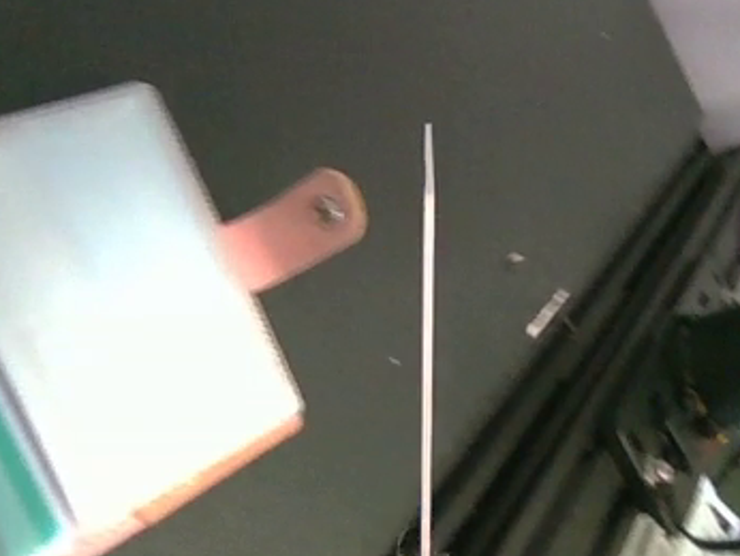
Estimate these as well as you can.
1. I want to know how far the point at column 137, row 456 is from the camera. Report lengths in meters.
0.20
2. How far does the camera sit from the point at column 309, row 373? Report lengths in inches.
10
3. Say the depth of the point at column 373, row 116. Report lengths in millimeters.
328
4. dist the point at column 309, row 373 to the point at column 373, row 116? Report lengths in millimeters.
114
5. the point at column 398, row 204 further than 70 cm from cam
No.
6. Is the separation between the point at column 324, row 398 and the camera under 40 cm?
Yes.
